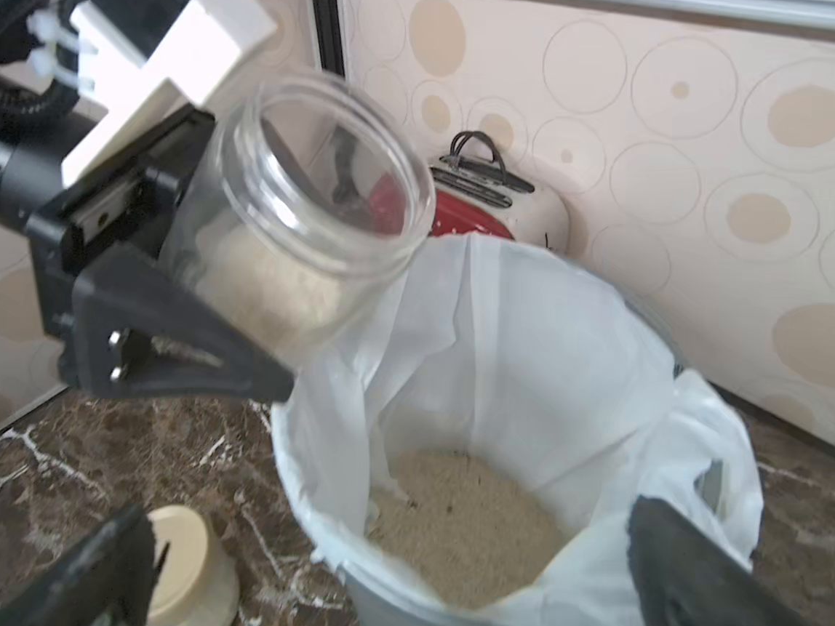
<question>Report the distance the beige lid lies ahead of the fingertips along the gripper's heading.</question>
<answer>~20.4cm.</answer>
<question>Report the distance the jar @ [302, 221] lies ahead of the fingertips along the gripper's heading.</question>
<answer>~7.0cm.</answer>
<question>Is the jar @ [302, 221] on the gripper's line, within 2cm?</question>
<answer>No.</answer>
<question>Is the beige lid leftward or rightward of the gripper?</question>
<answer>Left.</answer>
